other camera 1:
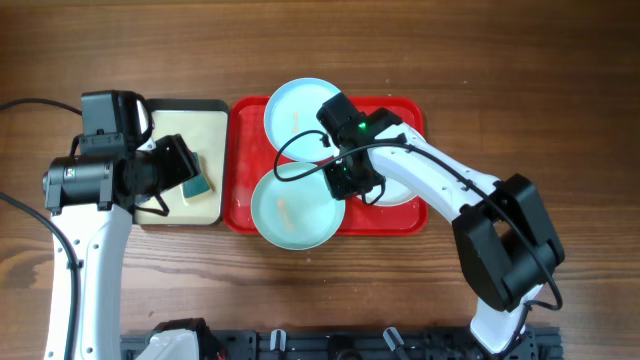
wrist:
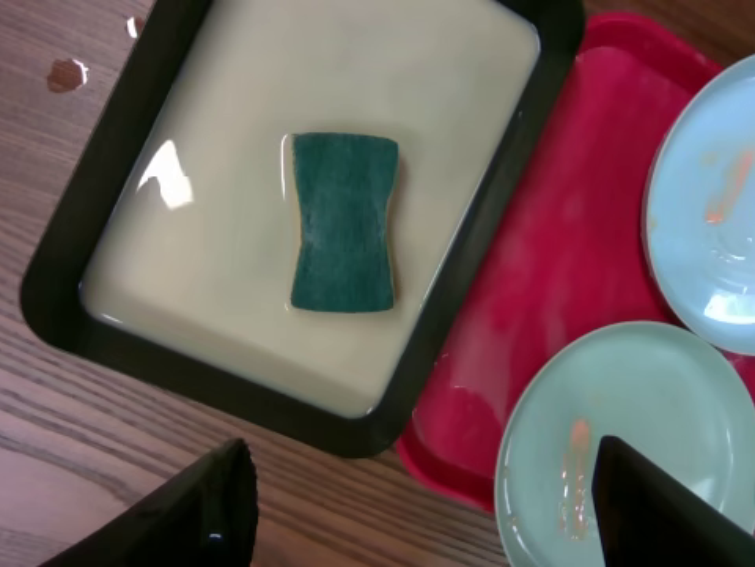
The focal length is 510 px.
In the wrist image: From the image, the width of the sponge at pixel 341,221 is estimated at 44 millimeters.
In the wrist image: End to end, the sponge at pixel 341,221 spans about 87 millimeters.
